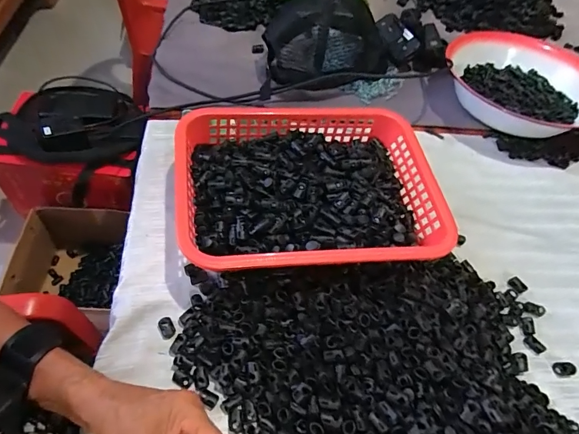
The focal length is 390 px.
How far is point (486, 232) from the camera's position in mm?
555

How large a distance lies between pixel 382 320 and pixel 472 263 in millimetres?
182

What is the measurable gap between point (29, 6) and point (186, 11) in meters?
0.594

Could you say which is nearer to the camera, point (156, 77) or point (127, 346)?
point (127, 346)

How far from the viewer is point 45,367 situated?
0.974 feet

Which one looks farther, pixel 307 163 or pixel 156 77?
pixel 156 77

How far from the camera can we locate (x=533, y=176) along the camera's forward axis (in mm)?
630

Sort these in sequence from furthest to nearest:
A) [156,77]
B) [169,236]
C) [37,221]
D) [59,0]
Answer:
[59,0], [37,221], [156,77], [169,236]

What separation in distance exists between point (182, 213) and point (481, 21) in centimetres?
77.3

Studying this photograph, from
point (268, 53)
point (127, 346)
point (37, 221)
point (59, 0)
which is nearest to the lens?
point (127, 346)

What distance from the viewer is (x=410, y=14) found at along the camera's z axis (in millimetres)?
729

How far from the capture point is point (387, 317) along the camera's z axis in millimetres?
410

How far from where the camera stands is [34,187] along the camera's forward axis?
756 millimetres

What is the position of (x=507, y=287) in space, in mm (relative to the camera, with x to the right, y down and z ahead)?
(261, 86, 511)

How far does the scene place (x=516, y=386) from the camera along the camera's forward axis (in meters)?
0.443

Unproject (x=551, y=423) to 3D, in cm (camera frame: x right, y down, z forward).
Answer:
(25.1, 20.0, 41.6)

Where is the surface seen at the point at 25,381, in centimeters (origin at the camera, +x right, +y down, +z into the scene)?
(-21.3, 13.2, 29.5)

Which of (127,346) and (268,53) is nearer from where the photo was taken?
(127,346)

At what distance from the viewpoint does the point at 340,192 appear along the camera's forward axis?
18.66 inches

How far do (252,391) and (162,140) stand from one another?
13.58 inches

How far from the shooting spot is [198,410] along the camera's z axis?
296 millimetres

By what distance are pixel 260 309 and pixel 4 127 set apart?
2.249 feet

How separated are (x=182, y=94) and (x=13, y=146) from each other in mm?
397
